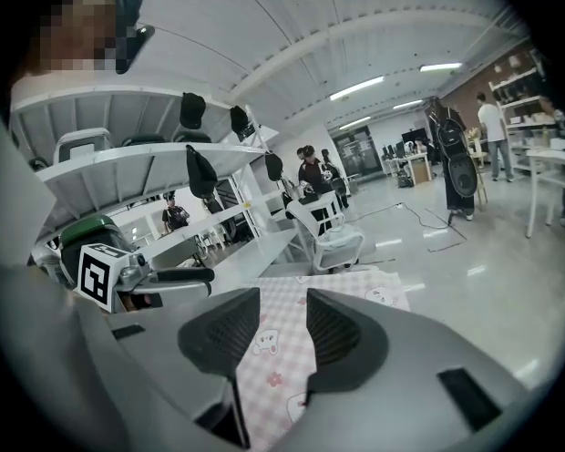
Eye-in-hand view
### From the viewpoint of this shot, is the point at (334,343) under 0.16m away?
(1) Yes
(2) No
1

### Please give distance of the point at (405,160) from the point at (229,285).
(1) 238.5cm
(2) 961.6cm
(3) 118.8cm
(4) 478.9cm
4

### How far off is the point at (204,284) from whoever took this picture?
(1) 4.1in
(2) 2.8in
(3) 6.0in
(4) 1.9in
3

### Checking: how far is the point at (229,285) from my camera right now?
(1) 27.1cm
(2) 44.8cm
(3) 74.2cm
3

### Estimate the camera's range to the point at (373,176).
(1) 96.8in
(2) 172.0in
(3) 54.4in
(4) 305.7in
2

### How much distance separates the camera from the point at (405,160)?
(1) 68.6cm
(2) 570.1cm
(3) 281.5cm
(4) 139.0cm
3

